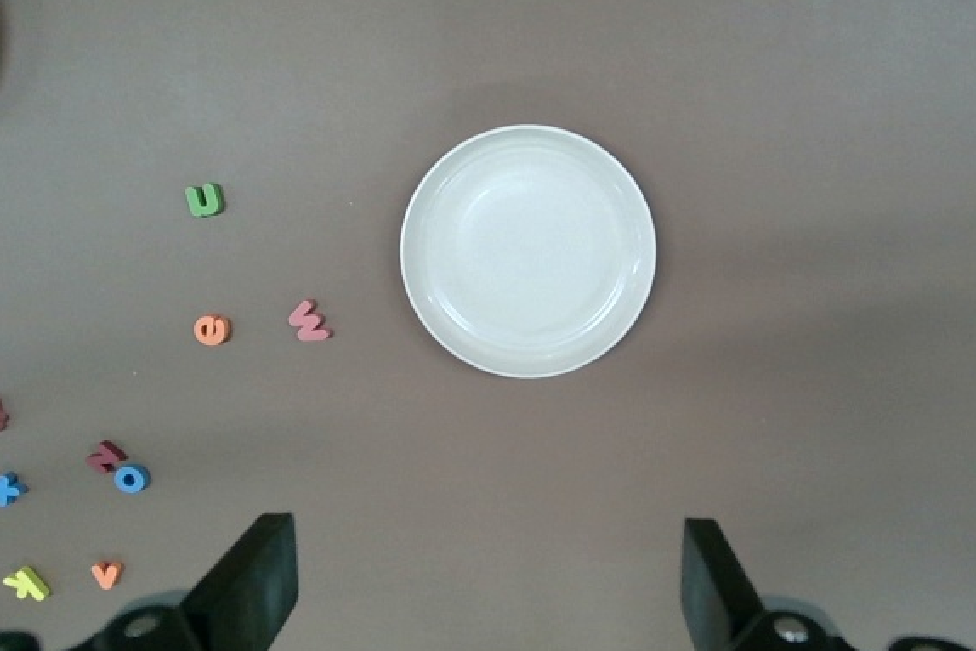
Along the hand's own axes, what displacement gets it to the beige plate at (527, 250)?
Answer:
0.6 cm to the right; 5.1 cm up; 37.5 cm forward
